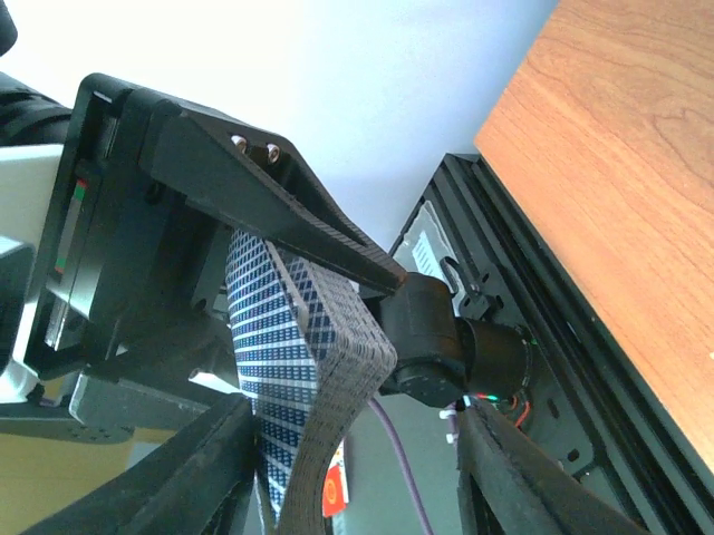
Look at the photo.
Q: For this image, determine the depth of pixel [202, 138].
A. 50 cm
B. 11 cm
C. 106 cm
D. 24 cm
A: B.
Q: For this image, determine the depth of pixel [158, 414].
A. 14 cm
B. 3 cm
C. 6 cm
A: A.
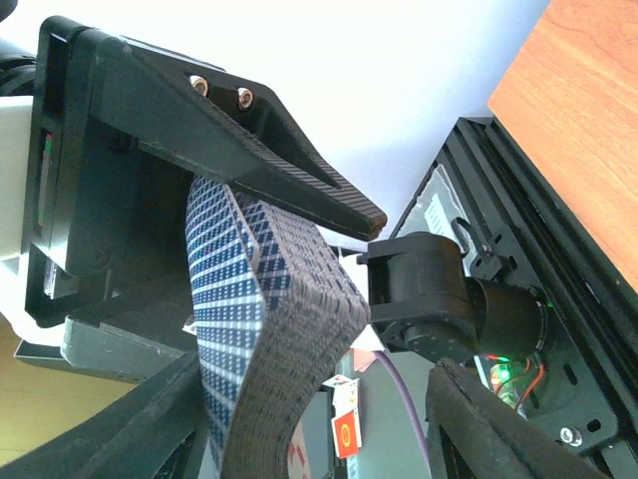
Q: For this image, determine the depth of pixel [395, 390].
A. 27 cm
B. 13 cm
C. 54 cm
A: C.
Q: For this image, determine the depth of pixel [367, 128].
A. 117 cm
B. 25 cm
C. 54 cm
A: C.
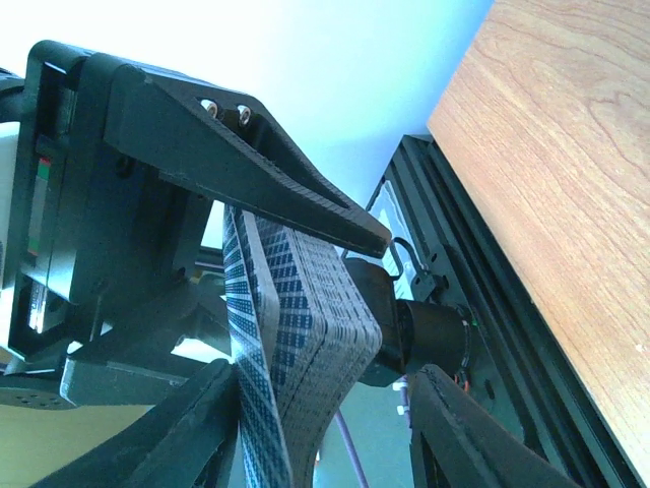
Q: For this image, determine the depth of pixel [529, 302].
A. 97 cm
B. 56 cm
C. 32 cm
A: C.
Q: For this image, determine the depth of pixel [443, 397].
A. 7 cm
B. 27 cm
C. 14 cm
D. 53 cm
A: A.
